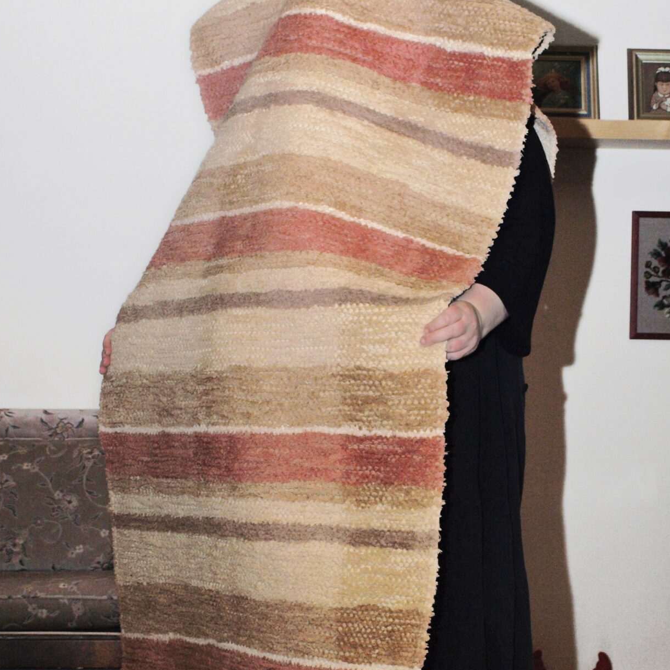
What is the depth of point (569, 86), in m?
3.350
